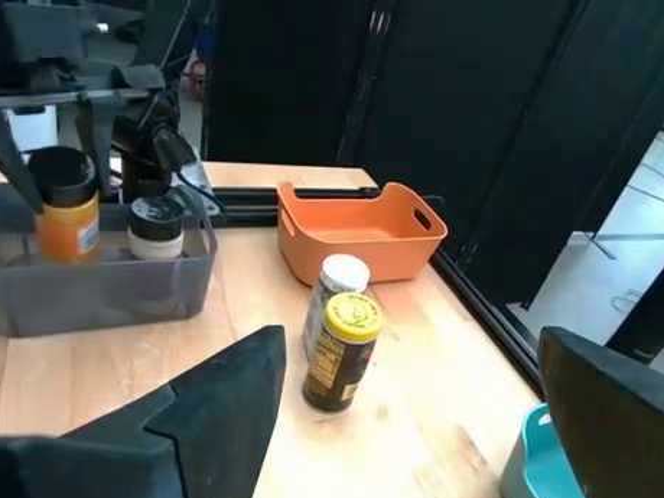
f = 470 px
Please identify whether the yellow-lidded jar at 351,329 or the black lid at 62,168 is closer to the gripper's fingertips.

the yellow-lidded jar

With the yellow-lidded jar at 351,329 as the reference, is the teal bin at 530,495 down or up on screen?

down

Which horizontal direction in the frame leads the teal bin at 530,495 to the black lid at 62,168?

left

